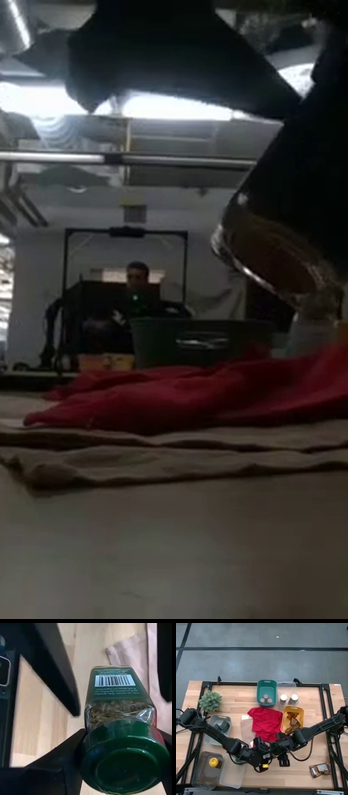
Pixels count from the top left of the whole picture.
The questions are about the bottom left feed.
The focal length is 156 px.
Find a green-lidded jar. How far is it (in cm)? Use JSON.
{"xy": [121, 718], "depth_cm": 7.8}
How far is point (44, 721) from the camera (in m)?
0.250
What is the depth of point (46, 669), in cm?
6.8
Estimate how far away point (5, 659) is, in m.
0.237
